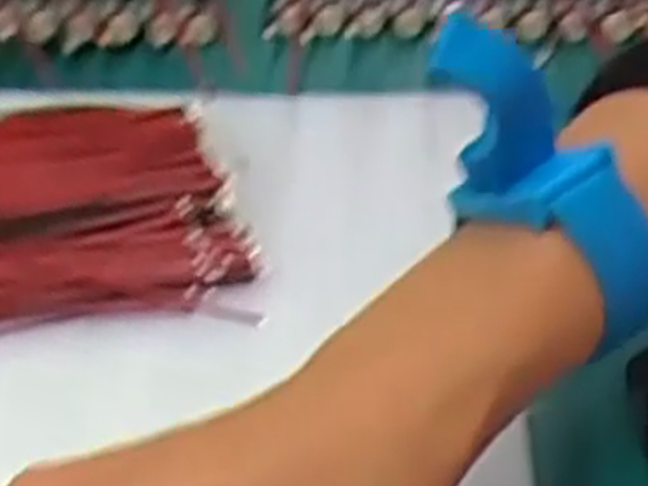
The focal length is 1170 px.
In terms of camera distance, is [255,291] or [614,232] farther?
[255,291]

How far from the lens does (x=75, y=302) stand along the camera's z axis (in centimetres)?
32.8

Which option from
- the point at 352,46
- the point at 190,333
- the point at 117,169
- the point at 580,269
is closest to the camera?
the point at 580,269

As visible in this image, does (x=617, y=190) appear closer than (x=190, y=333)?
Yes

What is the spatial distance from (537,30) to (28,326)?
24.1cm

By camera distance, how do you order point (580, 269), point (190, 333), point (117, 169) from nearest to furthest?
point (580, 269)
point (190, 333)
point (117, 169)

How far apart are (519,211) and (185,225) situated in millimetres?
133

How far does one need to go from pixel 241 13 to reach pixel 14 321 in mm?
274

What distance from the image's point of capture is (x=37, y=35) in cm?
45.8

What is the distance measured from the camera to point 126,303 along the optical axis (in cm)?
32.7

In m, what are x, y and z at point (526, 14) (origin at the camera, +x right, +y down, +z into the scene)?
(0.079, -0.089, 0.465)

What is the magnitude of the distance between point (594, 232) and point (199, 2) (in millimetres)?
278

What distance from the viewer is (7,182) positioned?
14.12 inches

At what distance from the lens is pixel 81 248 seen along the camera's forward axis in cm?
34.0

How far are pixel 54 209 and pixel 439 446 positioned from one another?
0.586 ft

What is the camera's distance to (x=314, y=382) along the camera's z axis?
0.224 metres

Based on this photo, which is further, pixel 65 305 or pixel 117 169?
pixel 117 169

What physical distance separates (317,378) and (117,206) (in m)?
0.143

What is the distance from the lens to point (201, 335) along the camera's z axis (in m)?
0.323

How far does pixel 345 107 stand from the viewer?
0.406 meters

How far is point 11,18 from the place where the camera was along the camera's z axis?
0.433 meters

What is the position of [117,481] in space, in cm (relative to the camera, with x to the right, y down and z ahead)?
(-3.5, 4.1, 19.7)

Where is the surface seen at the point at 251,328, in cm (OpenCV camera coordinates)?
(-2.0, 2.4, 32.3)
